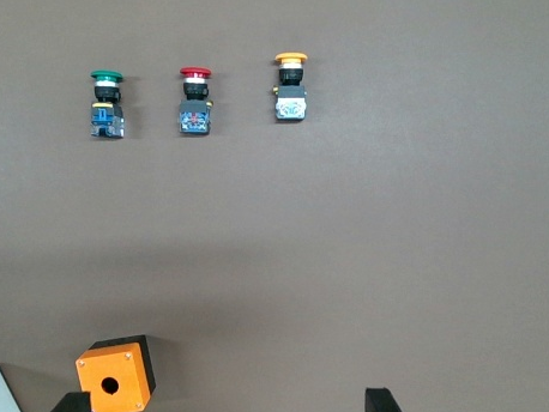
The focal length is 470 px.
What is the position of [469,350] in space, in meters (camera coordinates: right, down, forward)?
(0.261, 0.194, 0.618)

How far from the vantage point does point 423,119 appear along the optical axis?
596 millimetres

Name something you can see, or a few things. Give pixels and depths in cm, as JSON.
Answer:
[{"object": "brown counter", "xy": [448, 241], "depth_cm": 60.7}, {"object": "orange box", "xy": [115, 380], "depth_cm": 55.0}]

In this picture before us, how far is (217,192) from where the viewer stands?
0.600 metres

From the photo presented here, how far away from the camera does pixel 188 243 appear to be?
23.80 inches

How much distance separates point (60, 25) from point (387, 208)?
1.561ft

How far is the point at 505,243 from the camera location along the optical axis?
1.994 ft

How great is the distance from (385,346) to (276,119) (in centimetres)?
33.3

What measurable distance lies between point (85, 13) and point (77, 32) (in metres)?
0.026

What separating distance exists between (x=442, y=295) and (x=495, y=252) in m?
0.088

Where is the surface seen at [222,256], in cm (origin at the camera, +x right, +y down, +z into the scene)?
(-6.9, 6.7, 60.6)

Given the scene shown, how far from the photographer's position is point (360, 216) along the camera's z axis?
1.981 ft

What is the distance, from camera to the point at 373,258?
23.92 inches

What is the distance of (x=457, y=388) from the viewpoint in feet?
2.038

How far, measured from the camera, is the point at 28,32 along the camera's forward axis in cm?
58.4
